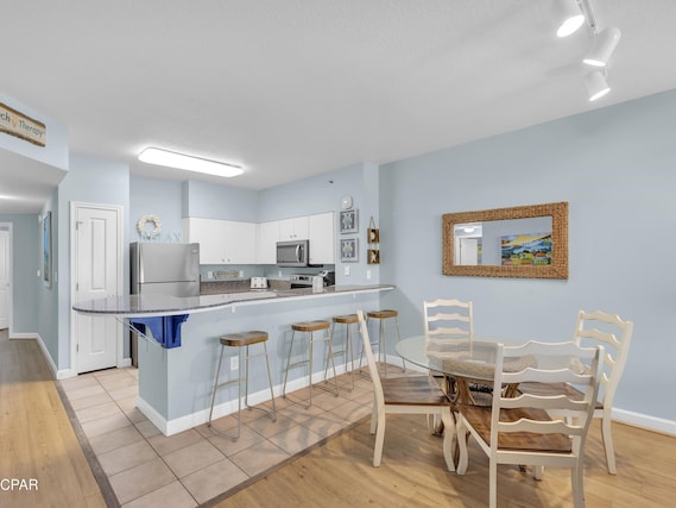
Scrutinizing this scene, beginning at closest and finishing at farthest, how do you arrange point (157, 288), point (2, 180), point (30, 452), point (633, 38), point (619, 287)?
point (633, 38), point (30, 452), point (619, 287), point (2, 180), point (157, 288)

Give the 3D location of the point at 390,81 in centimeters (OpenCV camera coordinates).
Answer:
(36, -120, 239)

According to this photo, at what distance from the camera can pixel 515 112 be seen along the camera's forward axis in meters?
2.93

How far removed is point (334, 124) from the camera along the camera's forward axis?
313 centimetres

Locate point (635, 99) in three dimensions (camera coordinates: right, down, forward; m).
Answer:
(2.34, -1.22, 2.73)

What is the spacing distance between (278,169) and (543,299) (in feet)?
11.2

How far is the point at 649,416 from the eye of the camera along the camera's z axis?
2.68 metres

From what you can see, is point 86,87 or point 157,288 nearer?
point 86,87

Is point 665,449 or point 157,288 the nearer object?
point 665,449

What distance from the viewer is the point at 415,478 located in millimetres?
2075

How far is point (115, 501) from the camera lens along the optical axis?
1.84 m

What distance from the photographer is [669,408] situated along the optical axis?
2601 millimetres

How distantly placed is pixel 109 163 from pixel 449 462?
4.59 metres

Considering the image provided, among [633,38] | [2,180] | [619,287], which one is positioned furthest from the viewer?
[2,180]

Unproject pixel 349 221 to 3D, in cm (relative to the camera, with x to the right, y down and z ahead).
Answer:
(15, -42, 442)

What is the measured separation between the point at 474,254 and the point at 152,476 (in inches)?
130

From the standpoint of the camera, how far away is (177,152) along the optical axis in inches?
148

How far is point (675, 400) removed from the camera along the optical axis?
2.58 metres

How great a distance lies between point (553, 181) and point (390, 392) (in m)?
2.40

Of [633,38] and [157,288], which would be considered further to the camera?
[157,288]

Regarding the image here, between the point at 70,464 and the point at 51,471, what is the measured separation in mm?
96

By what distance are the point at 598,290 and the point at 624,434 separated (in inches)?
43.0

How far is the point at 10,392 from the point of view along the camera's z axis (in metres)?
3.39
